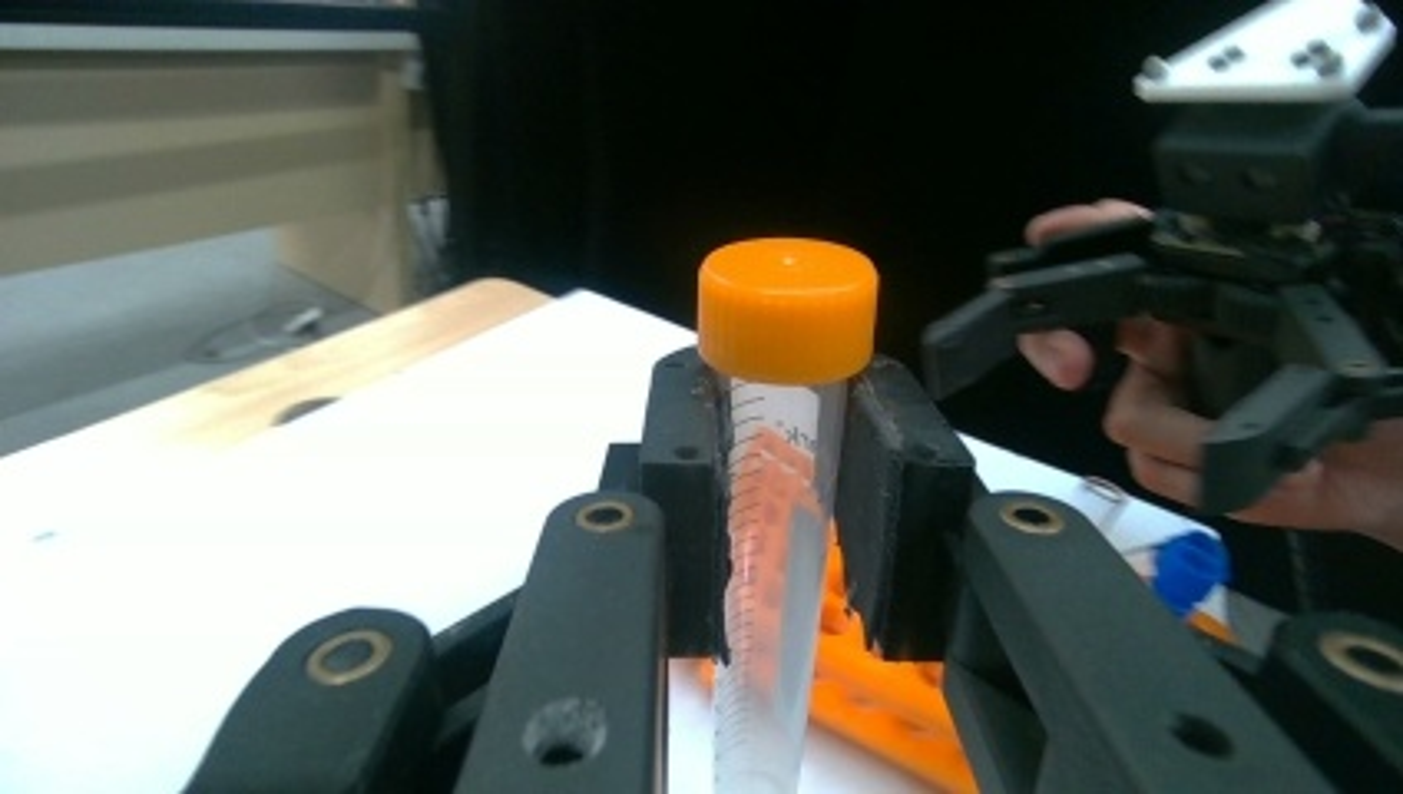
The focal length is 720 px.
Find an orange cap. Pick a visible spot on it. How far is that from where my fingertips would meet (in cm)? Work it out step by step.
Where the fingertips would meet: at (764, 410), depth: about 11.2 cm
Orange cap: at (785, 289), depth: about 8.5 cm
Ahead = object depth - fingertip depth = 8.5 - 11.2 = -2.7 cm
Right of the fingertips: about 0.0 cm
Down from the fingertips: about -1.5 cm
Distance = sqrt(ahead^2 + right^2 + down^2) = sqrt((-2.7)^2 + 0.0^2 + (-1.5)^2) = 3.1 cm
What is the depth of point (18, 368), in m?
1.499
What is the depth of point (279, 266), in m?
2.077
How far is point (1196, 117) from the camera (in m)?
0.232
